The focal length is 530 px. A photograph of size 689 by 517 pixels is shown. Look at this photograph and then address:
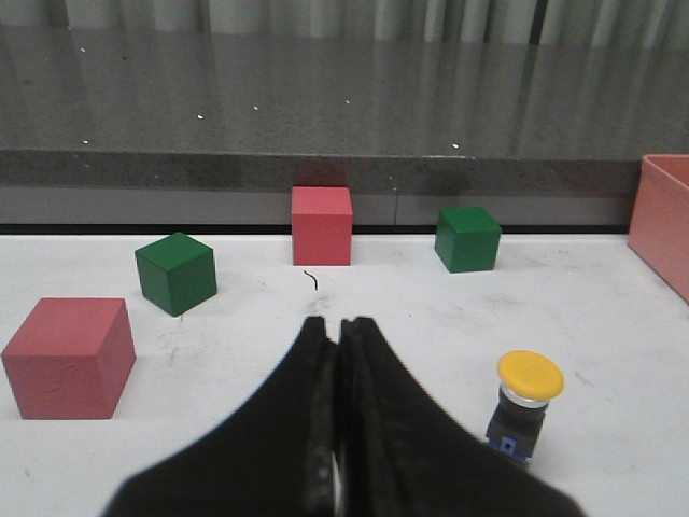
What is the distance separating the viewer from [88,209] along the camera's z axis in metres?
0.57

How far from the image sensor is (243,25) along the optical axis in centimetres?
108.9

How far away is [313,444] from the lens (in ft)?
0.23

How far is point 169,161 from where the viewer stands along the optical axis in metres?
0.54

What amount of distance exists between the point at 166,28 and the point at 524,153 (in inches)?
31.66

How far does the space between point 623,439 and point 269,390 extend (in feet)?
1.21

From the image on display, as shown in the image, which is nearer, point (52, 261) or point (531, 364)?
point (531, 364)

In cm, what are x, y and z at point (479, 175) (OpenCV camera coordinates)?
(14.5, -6.4, 57.2)

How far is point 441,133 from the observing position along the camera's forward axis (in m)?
0.62

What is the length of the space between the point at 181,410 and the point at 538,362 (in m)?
0.24

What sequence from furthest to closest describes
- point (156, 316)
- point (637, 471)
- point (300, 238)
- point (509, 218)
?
1. point (509, 218)
2. point (300, 238)
3. point (156, 316)
4. point (637, 471)

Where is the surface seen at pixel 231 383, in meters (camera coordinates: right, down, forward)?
(-0.085, 0.112, 0.398)

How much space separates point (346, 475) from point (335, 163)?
1.552ft

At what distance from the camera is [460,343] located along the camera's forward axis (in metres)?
0.45

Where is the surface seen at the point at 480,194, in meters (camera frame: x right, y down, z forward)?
(0.150, -0.044, 0.587)

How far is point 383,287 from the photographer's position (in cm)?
51.4

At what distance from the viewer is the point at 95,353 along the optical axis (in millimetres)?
338

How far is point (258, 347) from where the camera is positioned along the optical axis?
17.06 inches

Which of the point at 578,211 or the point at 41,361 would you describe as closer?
the point at 41,361

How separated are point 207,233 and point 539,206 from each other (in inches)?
14.96

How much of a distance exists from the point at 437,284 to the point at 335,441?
436 mm

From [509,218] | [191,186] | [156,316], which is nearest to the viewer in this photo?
[156,316]

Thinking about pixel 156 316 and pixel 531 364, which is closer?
pixel 531 364
